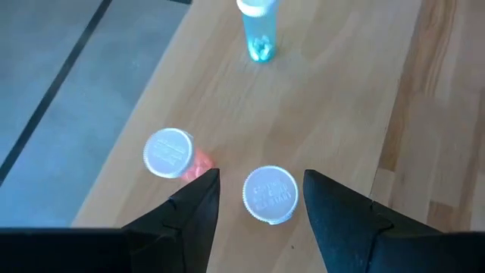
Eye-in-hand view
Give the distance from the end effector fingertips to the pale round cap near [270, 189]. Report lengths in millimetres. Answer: It's 8 millimetres.
